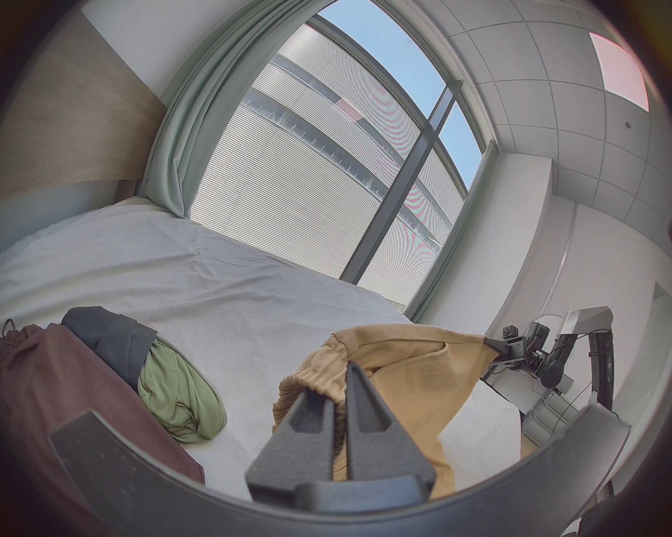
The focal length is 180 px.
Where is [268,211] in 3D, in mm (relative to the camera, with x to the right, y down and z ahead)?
(-422, -367, 1079)

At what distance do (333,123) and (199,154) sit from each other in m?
0.864

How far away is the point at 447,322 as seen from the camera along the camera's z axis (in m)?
1.770

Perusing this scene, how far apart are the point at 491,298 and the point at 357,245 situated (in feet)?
4.956

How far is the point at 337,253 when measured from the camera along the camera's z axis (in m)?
1.496

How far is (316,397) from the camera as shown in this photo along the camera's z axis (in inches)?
2.38

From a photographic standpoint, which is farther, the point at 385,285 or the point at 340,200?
the point at 385,285

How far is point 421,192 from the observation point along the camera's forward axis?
1.535 metres

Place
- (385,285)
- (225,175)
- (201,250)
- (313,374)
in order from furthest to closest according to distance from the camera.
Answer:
(385,285)
(225,175)
(201,250)
(313,374)

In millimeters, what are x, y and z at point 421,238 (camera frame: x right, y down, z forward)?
(889, -317, 1752)

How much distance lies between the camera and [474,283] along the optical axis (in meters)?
1.673

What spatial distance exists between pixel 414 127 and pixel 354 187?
0.910 meters

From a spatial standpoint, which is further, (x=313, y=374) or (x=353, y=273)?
(x=353, y=273)

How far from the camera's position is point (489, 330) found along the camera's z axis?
4.847 ft

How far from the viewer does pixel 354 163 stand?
123.1 centimetres

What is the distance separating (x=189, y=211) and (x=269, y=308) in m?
0.780

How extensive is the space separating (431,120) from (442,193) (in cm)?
77.2

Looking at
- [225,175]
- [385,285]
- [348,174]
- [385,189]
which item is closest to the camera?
[225,175]

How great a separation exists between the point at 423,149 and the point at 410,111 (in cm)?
36.7

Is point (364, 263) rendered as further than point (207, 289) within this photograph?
Yes

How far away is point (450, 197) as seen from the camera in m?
1.769

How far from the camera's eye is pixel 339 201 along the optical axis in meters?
1.307

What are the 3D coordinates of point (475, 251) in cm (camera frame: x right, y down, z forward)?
(159.0, -20.9, 174.3)
